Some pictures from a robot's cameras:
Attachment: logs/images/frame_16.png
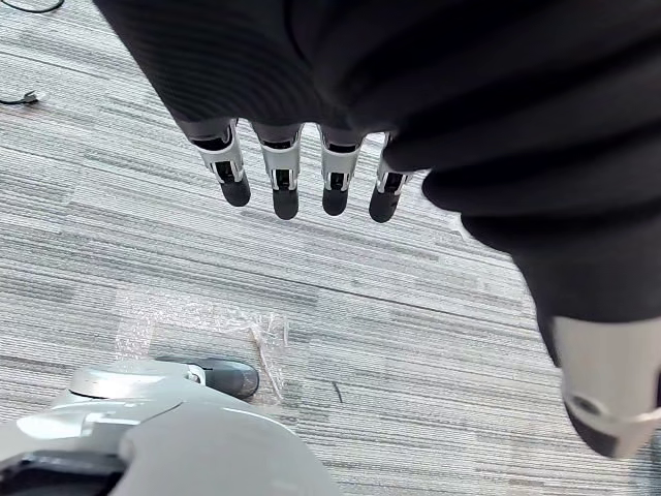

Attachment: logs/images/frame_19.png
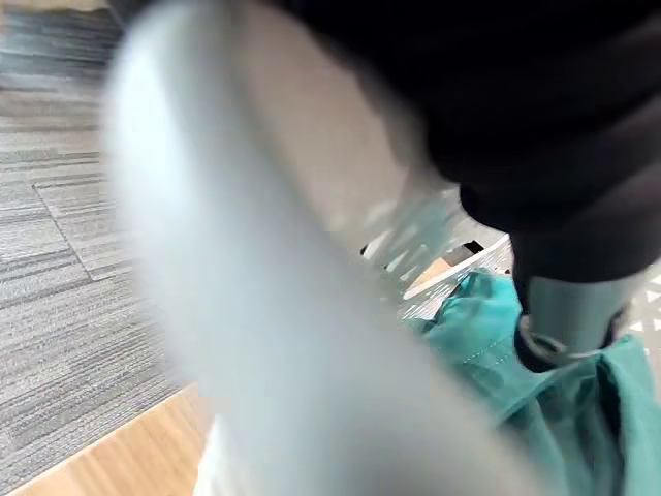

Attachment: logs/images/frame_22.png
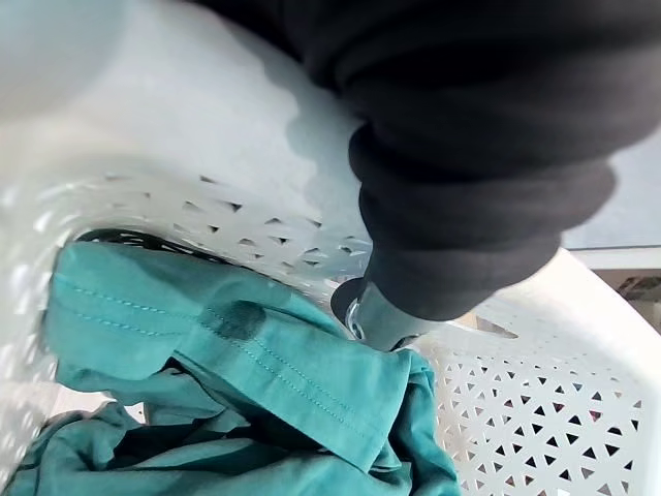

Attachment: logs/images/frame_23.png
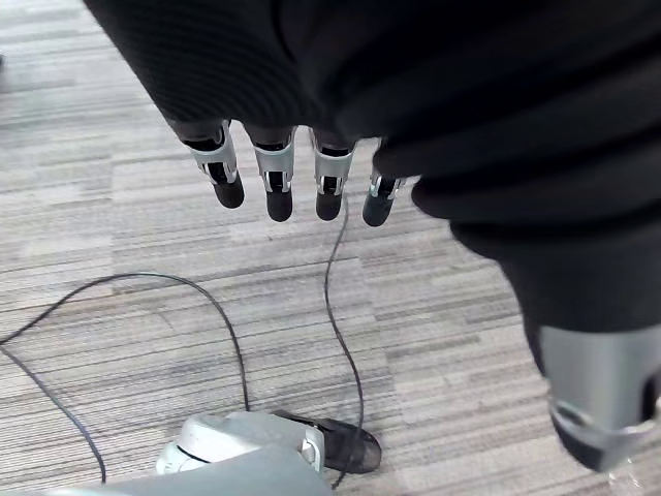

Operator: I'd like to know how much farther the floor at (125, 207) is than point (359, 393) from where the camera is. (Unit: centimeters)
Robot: Close to 8.9 cm.
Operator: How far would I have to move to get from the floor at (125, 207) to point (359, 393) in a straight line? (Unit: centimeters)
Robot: It comes to 56.6 cm.
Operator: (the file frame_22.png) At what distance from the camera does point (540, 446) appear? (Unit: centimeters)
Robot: The depth is 20.2 cm.
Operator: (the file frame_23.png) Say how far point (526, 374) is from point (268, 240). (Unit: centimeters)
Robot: ~53.4 cm
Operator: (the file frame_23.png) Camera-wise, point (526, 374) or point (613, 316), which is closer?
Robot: Point (613, 316) sits closer.
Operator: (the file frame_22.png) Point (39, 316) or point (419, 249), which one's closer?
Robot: Point (419, 249) is nearer the lens.
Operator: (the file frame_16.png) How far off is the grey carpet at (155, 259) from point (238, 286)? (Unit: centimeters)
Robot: ~15.7 cm
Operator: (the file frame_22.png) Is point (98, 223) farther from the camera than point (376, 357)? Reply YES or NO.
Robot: NO.
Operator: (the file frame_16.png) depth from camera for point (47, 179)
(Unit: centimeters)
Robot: Point (47, 179) sits about 56.3 cm away.
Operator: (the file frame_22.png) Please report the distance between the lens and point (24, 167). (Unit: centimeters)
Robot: About 6.6 cm.
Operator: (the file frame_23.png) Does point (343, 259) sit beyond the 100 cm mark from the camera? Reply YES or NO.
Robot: NO.
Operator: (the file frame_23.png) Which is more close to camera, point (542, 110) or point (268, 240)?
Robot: Point (542, 110), I think.
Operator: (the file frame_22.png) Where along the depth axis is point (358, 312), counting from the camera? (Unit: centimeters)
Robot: Estimated at 10.8 cm.
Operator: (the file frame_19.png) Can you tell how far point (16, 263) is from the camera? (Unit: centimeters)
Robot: Estimated at 58.6 cm.
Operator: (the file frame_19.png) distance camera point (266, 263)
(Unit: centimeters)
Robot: About 5.1 cm.
